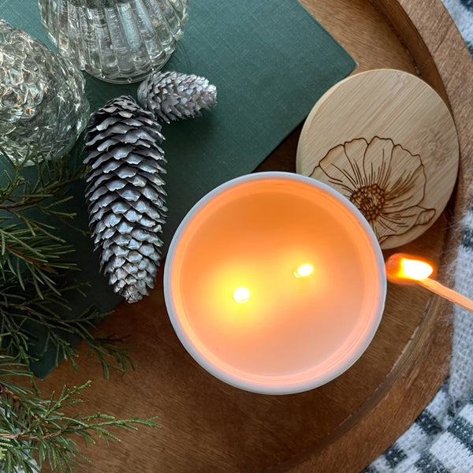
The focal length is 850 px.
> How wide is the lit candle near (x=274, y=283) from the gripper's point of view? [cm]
9.1 centimeters
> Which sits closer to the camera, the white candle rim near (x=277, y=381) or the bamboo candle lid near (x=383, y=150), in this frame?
The white candle rim
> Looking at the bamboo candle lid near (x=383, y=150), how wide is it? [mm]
80 millimeters
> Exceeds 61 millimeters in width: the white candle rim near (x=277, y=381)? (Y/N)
Y
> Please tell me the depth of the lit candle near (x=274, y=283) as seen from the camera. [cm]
36.2 centimeters
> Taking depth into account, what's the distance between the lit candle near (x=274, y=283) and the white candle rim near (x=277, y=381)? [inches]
1.7 inches
